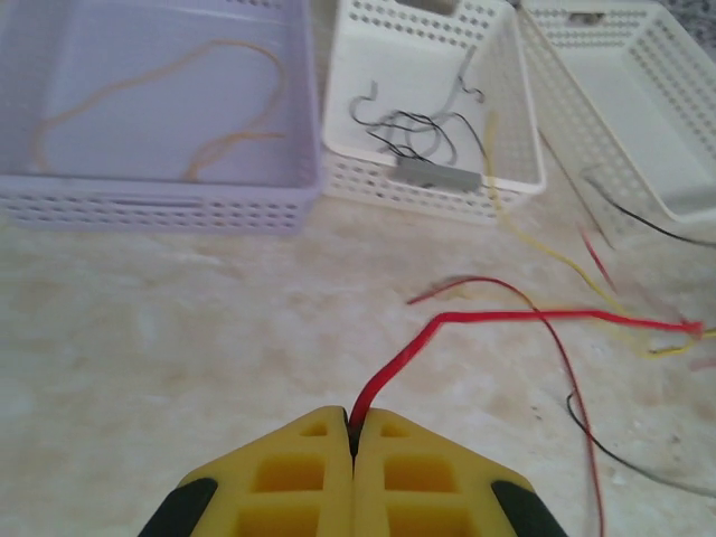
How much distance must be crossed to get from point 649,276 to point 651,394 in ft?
0.458

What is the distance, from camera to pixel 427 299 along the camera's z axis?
0.414 meters

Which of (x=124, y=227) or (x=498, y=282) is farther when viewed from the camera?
(x=498, y=282)

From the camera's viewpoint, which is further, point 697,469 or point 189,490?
point 697,469

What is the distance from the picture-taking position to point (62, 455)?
0.296 m

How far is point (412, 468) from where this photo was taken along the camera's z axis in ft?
0.238

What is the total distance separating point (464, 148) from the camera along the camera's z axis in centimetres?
51.2

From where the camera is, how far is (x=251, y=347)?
358 millimetres

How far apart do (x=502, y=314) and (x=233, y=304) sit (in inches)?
9.92

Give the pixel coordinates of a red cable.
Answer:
(448, 319)

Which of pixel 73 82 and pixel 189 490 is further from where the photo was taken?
pixel 73 82

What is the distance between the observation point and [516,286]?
44.2cm

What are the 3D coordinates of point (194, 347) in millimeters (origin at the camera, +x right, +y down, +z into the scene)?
(-124, 60, 348)

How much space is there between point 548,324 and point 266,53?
1.421 ft

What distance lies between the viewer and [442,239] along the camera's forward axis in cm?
44.9

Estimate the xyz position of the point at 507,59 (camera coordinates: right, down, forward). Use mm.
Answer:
(183, -248, 510)

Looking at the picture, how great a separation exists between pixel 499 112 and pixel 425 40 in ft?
0.499

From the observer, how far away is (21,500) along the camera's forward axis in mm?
281
